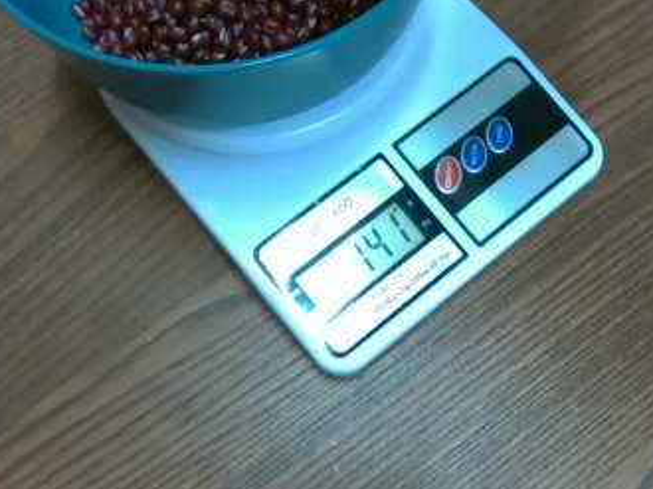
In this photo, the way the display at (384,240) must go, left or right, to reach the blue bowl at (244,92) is left.
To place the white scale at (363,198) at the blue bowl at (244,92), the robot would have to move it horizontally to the left in the image.
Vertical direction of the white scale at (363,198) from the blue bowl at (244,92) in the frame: down
